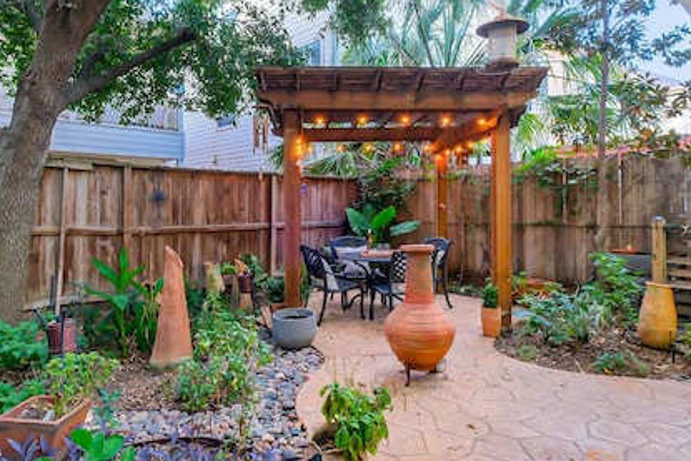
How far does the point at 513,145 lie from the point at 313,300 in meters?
5.54

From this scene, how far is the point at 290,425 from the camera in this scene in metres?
2.91

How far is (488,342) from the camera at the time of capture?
15.5 ft

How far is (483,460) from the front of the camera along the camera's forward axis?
2537 mm

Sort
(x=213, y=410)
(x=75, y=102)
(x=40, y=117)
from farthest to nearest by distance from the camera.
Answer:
1. (x=75, y=102)
2. (x=40, y=117)
3. (x=213, y=410)

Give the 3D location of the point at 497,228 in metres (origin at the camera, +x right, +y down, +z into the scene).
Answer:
(1.68, -0.03, 5.01)

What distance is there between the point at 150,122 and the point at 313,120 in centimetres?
634

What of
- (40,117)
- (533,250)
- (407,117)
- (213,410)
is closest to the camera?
(213,410)

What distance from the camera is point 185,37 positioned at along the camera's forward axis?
4.98 meters

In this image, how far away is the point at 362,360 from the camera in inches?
162

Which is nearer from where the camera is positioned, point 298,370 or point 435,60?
point 298,370

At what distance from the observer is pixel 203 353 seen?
3587 mm

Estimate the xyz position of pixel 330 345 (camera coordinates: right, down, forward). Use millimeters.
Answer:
(-169, 1171, 4574)

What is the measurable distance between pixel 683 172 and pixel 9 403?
276 inches

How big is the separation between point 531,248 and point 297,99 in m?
4.43

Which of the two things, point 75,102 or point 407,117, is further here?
point 407,117

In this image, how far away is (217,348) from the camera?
3.16 meters

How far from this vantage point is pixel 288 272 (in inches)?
198

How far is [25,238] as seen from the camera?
3834mm

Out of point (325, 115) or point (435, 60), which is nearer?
point (325, 115)

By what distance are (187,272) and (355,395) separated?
4151mm

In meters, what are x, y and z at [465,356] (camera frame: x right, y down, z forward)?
(1.12, 1.18, 4.26)

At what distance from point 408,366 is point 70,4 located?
172 inches
